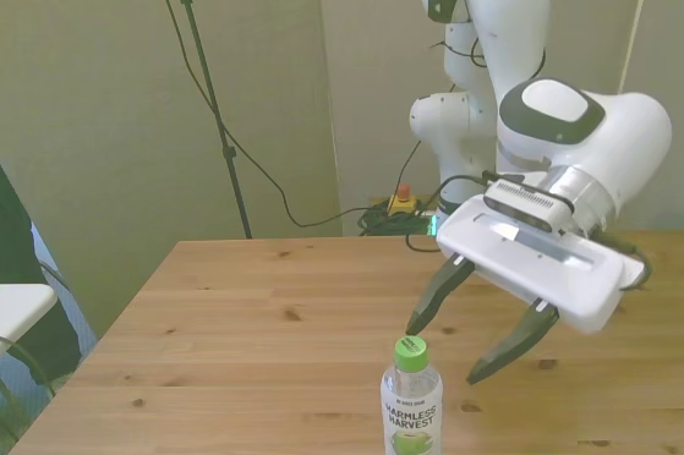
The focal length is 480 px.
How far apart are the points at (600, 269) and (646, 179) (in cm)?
13.4
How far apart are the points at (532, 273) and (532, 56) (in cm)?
35.5
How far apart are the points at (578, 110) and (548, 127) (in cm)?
3.4
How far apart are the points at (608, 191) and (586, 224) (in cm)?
4.1
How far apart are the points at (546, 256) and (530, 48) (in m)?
0.34
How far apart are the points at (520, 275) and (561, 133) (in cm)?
15.4
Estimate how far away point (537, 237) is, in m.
0.48
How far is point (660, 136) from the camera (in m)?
0.48
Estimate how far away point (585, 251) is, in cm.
44.0
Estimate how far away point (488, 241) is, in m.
0.50
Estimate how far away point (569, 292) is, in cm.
42.2
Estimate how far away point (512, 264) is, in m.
0.47
